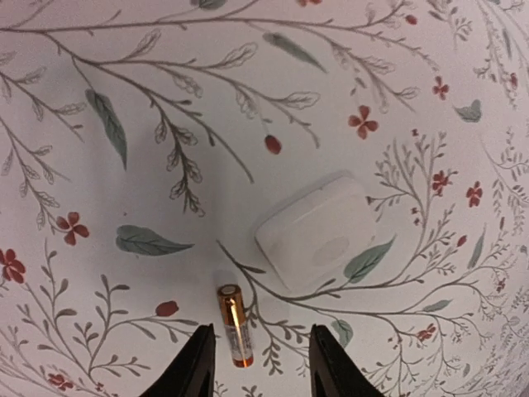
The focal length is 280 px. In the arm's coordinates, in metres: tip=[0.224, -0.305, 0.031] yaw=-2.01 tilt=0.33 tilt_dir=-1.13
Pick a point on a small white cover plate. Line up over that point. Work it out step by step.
Small white cover plate: pixel (312, 237)
Spot straight below the gripper: (249, 300)
Gap right in the image ≈ 0.027 m
Gap up in the image ≈ 0.029 m
Image right, in the arm's axes = (cos(yaw), sin(yaw)) = (cos(-2.01), sin(-2.01)) = (-0.425, -0.905)
Image up, in the arm's axes = (-sin(yaw), cos(yaw)) = (0.905, -0.425)
Move = gap right × image right + gap up × image up = 0.027 × (-0.425, -0.905) + 0.029 × (0.905, -0.425) = (0.015, -0.037) m
Target = tip + move = (0.224, -0.305) + (0.015, -0.037) = (0.239, -0.342) m
Length of the move = √(0.015² + (-0.037)²) = 0.040 m
Already lined up (within 0.02 m)? 0.040 ≥ 0.02, so no
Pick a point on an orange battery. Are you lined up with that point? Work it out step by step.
Orange battery: pixel (230, 294)
Spot straight below the gripper: (249, 300)
Gap right in the image ≈ -0.009 m
Gap up in the image ≈ 0.008 m
Image right, in the arm's axes = (cos(yaw), sin(yaw)) = (cos(-2.01), sin(-2.01)) = (-0.425, -0.905)
Image up, in the arm's axes = (-sin(yaw), cos(yaw)) = (0.905, -0.425)
Move = gap right × image right + gap up × image up = -0.009 × (-0.425, -0.905) + 0.008 × (0.905, -0.425) = (0.011, 0.005) m
Target = tip + move = (0.224, -0.305) + (0.011, 0.005) = (0.235, -0.300) m
Length of the move = √(0.011² + 0.005²) = 0.012 m
Lined up (within 0.02 m)? 0.012 < 0.02, so yes
